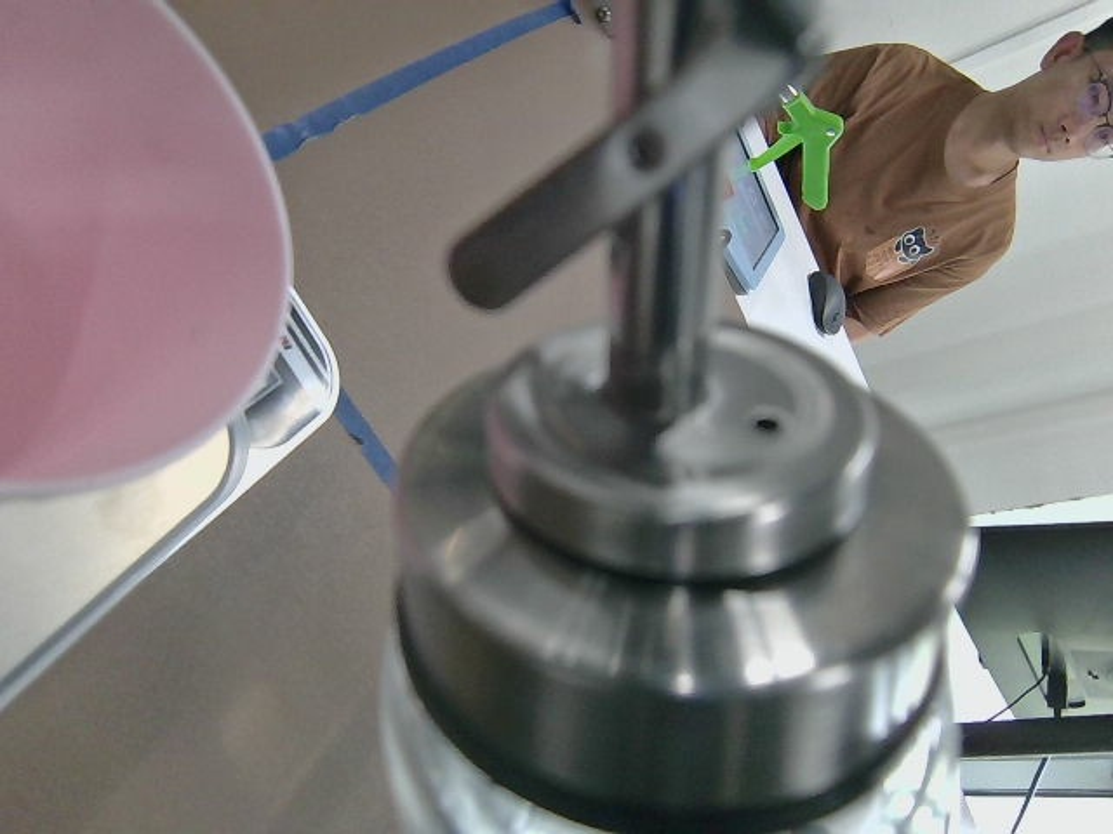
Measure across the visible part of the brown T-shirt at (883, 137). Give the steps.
Actual span: about 46.0 cm
Edges: (847, 51), (949, 293)
Apparent span = sqrt((949 - 847)^2 + (293 - 51)^2) = 263 px
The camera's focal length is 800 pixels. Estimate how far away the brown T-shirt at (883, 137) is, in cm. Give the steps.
Depth = focal length * actual span / apparent span = 800 * 46.0 / 263 = 139.9 cm
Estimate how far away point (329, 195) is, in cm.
30.1
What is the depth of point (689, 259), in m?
0.120
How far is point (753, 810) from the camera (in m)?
0.122
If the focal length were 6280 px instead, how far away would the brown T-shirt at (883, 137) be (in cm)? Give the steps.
Depth = focal length * actual span / apparent span = 6280 * 46.0 / 263 = 1098.4 cm
